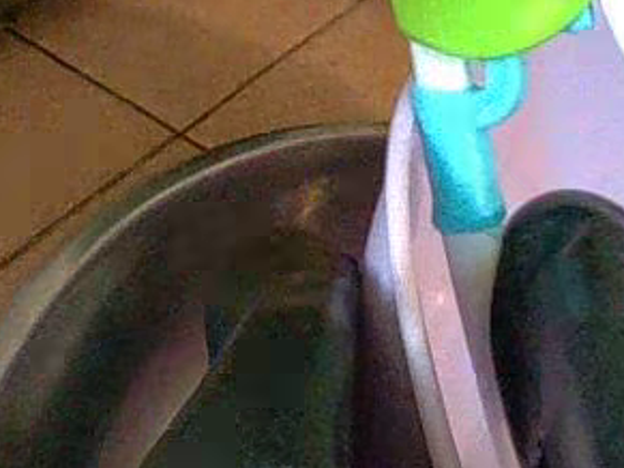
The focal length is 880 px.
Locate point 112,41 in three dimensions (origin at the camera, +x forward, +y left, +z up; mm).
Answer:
(225, 51, 49)

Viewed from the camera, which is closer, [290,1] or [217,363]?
[217,363]

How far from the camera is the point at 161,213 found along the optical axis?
0.188m

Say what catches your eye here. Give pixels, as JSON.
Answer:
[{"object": "single steel plate", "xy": [31, 428]}]

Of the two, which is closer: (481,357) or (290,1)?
(481,357)

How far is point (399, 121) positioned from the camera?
97 millimetres

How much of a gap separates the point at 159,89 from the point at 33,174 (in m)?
0.043

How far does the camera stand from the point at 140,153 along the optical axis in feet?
0.660

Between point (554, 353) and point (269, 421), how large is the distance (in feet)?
0.088

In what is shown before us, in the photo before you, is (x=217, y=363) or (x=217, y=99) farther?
(x=217, y=99)

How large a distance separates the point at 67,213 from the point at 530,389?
0.127 meters

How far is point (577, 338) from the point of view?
0.074 meters

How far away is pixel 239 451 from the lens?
6.3 cm

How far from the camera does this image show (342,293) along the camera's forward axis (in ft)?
0.282

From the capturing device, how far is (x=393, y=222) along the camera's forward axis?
89 millimetres

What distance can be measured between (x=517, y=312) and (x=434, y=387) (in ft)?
0.049

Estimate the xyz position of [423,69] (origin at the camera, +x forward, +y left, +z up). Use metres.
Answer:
(0.093, -0.012, 0.018)

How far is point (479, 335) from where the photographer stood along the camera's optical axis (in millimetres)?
97
